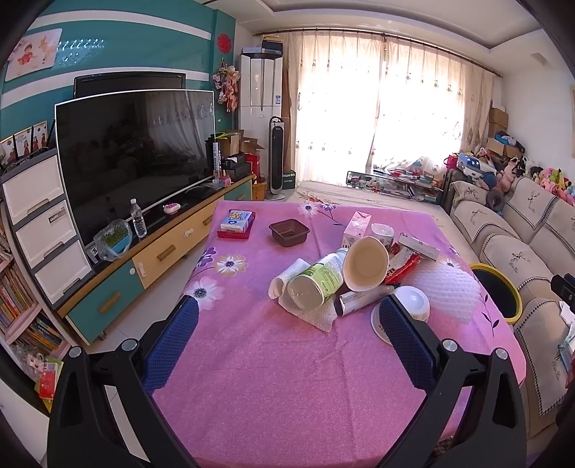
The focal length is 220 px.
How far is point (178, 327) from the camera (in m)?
0.084
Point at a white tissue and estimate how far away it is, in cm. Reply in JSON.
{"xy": [305, 316], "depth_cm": 29.6}
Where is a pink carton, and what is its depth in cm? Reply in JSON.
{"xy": [355, 227], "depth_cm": 43.5}
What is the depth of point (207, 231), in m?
1.672
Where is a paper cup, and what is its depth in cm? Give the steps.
Pixel: (364, 264)
Edges: (359, 292), (371, 236)
Apparent size = sqrt((371 - 359)**2 + (292 - 236)**2) = 57 px
Real size ~ 8.1 cm
Distance from the camera = focal length * real size / apparent size = 220 * 8.1 / 57 = 31.3 cm
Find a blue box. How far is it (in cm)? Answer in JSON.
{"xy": [237, 223], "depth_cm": 47.3}
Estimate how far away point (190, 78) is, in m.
1.598
